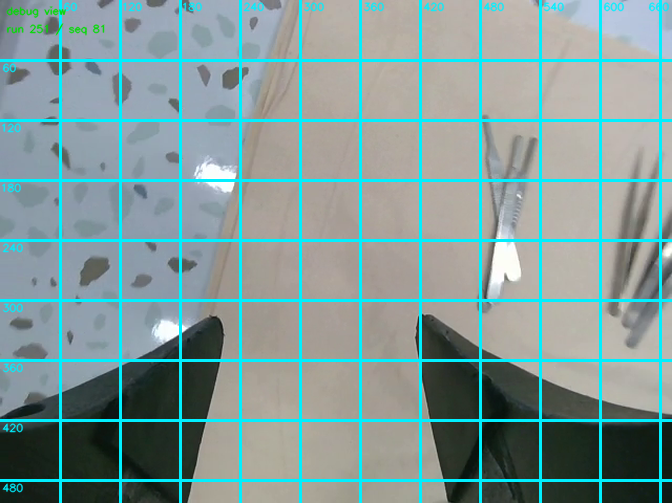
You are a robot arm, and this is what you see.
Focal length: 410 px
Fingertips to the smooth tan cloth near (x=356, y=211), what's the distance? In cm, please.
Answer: 15.4 cm
